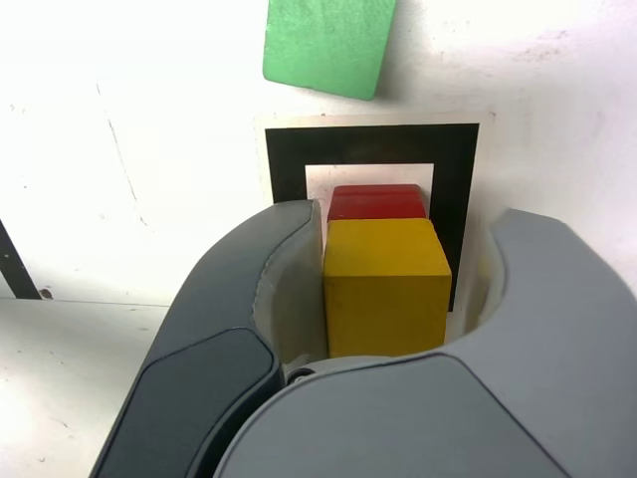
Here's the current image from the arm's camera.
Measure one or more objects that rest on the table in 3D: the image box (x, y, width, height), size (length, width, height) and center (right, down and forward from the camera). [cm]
- red block: [327, 184, 99, 37]; [3.9, 0.4, 3.6]; [2.6, -1.9, 17.5] cm

